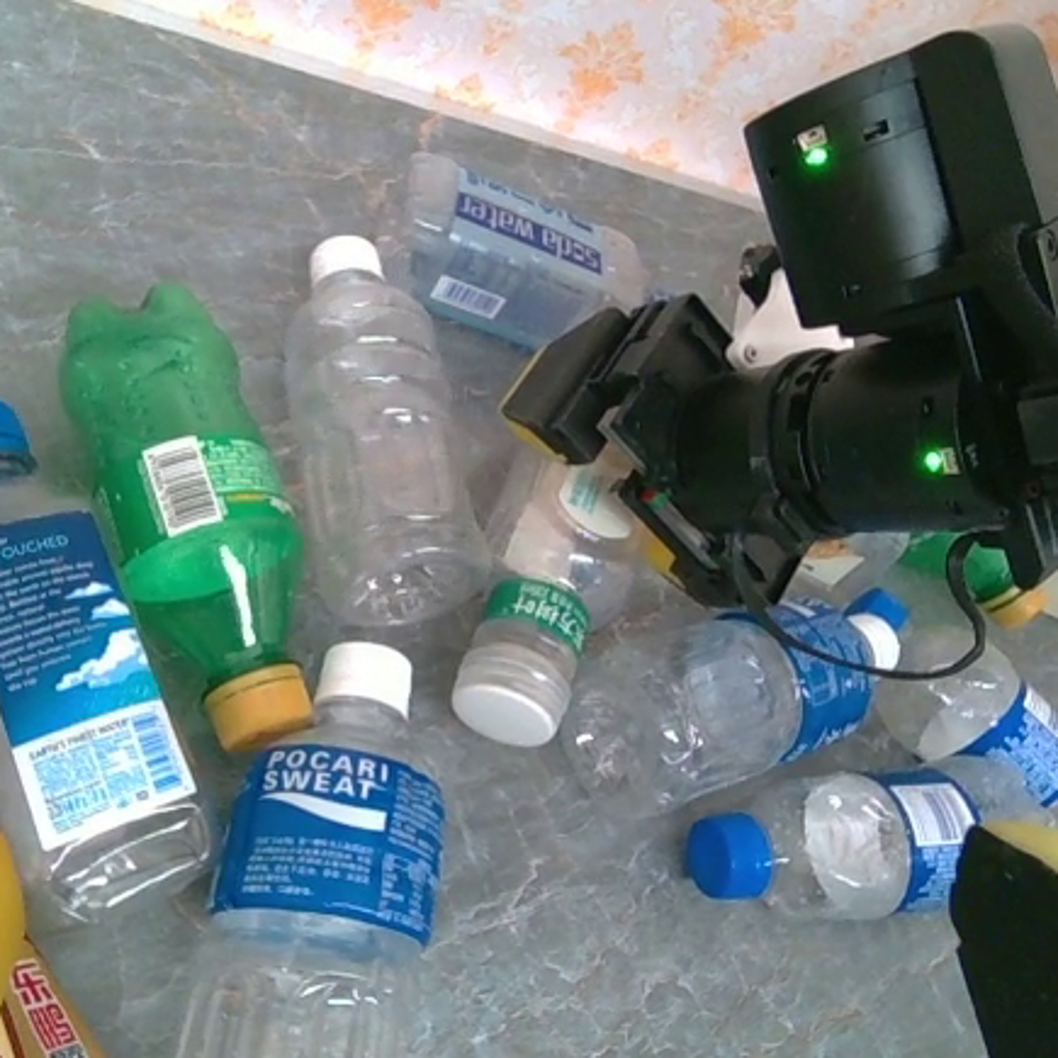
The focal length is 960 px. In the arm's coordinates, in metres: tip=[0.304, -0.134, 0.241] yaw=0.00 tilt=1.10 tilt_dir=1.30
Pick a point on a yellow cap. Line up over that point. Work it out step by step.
Yellow cap: pixel (261, 706)
Spot straight below the gripper: (111, 1047)
Offset right in the image ≈ 0.019 m
Offset up in the image ≈ 0.089 m
Image right, in the arm's axes = (cos(yaw), sin(yaw)) = (cos(0.00), sin(0.00)) = (1.000, 0.000)
Image up, in the arm's axes = (-sin(yaw), cos(yaw)) = (0.000, 1.000)
Move = offset right * image right + offset up * image up = 0.019 * (1.000, 0.000) + 0.089 * (0.000, 1.000) = (0.019, 0.089) m
New position = tip + move = (0.304, -0.134) + (0.019, 0.089) = (0.323, -0.045) m
Distance to move = sqrt(0.019^2 + 0.089^2) = 0.091 m
Lined up already (within 0.02 m)? 0.091 >= 0.02, so no
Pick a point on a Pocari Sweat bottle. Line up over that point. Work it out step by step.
Pocari Sweat bottle: pixel (329, 869)
Spot straight below the gripper: (111, 1047)
Offset right in the image ≈ 0.039 m
Offset up in the image ≈ 0.039 m
Image right, in the arm's axes = (cos(yaw), sin(yaw)) = (cos(0.00), sin(0.00)) = (1.000, 0.000)
Image up, in the arm's axes = (-sin(yaw), cos(yaw)) = (0.000, 1.000)
Move = offset right * image right + offset up * image up = 0.039 * (1.000, 0.000) + 0.039 * (0.000, 1.000) = (0.039, 0.039) m
New position = tip + move = (0.304, -0.134) + (0.039, 0.039) = (0.343, -0.095) m
Distance to move = sqrt(0.039^2 + 0.039^2) = 0.055 m
Lined up already (within 0.02 m)? 0.055 >= 0.02, so no
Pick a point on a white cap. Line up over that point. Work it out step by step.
White cap: pixel (363, 670)
Spot straight below the gripper: (111, 1047)
Offset right in the image ≈ 0.050 m
Offset up in the image ≈ 0.106 m
Image right, in the arm's axes = (cos(yaw), sin(yaw)) = (cos(0.00), sin(0.00)) = (1.000, 0.000)
Image up, in the arm's axes = (-sin(yaw), cos(yaw)) = (0.000, 1.000)
Move = offset right * image right + offset up * image up = 0.050 * (1.000, 0.000) + 0.106 * (0.000, 1.000) = (0.050, 0.106) m
New position = tip + move = (0.304, -0.134) + (0.050, 0.106) = (0.354, -0.028) m
Distance to move = sqrt(0.050^2 + 0.106^2) = 0.117 m
Lined up already (within 0.02 m)? 0.117 >= 0.02, so no
